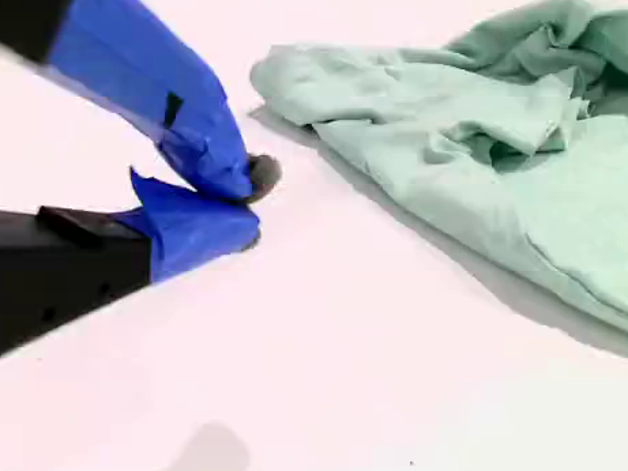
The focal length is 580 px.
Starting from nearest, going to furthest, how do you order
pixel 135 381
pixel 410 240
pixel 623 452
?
pixel 623 452
pixel 135 381
pixel 410 240

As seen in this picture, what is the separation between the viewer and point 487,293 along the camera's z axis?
17.4 centimetres

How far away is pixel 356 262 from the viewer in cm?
19.7

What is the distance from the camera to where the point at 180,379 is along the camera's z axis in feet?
0.527

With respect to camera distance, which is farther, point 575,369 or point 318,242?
point 318,242

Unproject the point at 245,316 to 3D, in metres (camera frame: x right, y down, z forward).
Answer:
(-0.021, 0.027, 0.180)

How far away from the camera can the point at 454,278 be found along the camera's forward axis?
18.2cm

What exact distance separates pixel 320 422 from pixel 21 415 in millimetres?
79

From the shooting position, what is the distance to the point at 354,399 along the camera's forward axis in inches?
5.76

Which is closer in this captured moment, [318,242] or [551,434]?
[551,434]

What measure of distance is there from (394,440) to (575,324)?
0.201ft

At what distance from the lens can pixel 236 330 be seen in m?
0.175

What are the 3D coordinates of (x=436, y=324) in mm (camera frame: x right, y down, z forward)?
(34, 27, 165)

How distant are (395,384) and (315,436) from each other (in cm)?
2.5

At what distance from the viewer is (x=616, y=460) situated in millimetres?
124

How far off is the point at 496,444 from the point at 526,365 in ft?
0.086

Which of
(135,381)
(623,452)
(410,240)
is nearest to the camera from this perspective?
(623,452)

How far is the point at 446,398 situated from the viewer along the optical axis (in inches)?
5.64

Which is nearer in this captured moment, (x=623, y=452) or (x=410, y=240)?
(x=623, y=452)

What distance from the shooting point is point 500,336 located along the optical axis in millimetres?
158

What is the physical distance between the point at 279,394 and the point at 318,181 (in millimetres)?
121

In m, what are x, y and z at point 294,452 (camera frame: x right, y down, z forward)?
(-0.004, 0.054, 0.135)
